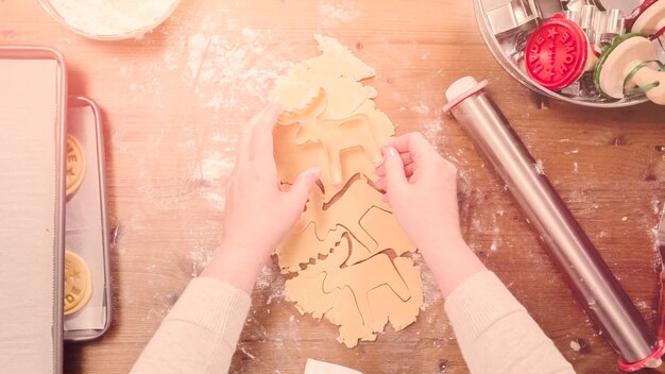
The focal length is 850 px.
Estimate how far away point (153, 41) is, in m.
1.09
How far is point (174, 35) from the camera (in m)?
1.09
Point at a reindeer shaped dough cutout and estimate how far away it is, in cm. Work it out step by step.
Pixel: (333, 134)
Opposite edges: (286, 113), (382, 159)
Size in pixels = sqrt((382 - 286)**2 + (159 - 113)**2) = 106 px
Actual size ~ 13.9 cm
Distance = focal length * actual size / size in pixels = 850 * 13.9 / 106 = 111.5 cm
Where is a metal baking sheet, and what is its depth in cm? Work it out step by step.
Pixel: (89, 222)
Opposite edges: (85, 99), (91, 337)
Size in pixels = sqrt((91 - 85)**2 + (337 - 99)**2) = 238 px
Actual size ~ 29.9 cm
Distance = focal length * actual size / size in pixels = 850 * 29.9 / 238 = 106.8 cm
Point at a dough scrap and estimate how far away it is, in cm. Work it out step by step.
Pixel: (343, 201)
Opposite edges: (316, 37), (364, 339)
Size in pixels = sqrt((364 - 316)**2 + (339 - 37)**2) = 306 px
Actual size ~ 39.4 cm
Distance = focal length * actual size / size in pixels = 850 * 39.4 / 306 = 109.4 cm
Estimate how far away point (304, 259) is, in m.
1.08
